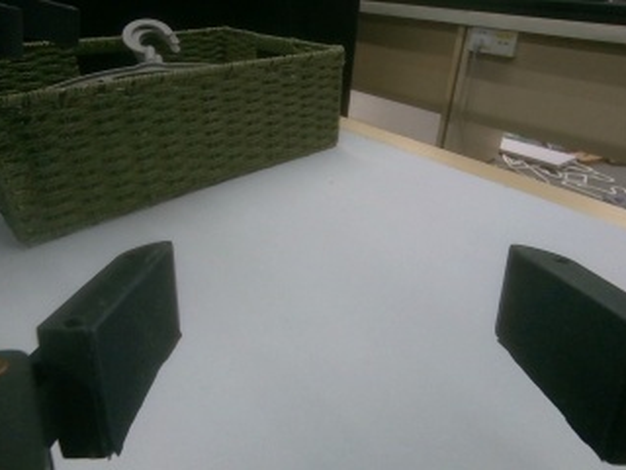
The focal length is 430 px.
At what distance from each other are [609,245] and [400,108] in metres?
1.803

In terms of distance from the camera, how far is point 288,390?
240mm

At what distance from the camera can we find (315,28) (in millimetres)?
1273

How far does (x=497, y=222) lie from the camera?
16.03 inches

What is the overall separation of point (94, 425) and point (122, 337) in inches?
0.54

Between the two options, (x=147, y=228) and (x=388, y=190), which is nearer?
(x=147, y=228)

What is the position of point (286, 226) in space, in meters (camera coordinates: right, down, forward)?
(-0.024, -0.008, 0.388)

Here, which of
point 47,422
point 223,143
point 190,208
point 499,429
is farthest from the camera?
point 223,143

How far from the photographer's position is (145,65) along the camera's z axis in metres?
0.524

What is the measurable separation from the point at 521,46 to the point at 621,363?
177.3 cm

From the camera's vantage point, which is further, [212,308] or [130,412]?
[212,308]

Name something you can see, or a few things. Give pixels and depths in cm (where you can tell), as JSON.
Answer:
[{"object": "basket", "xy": [157, 126], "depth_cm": 38.0}, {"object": "hanger hook", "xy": [151, 36]}]

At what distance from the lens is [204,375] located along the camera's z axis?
245 mm

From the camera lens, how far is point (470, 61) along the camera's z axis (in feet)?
5.579

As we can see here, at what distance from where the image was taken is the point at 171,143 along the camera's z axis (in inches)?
15.59

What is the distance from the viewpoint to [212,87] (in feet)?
1.327

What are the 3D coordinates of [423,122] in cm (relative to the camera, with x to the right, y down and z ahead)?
(51.5, -52.6, 200.4)

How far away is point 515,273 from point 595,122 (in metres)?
1.723
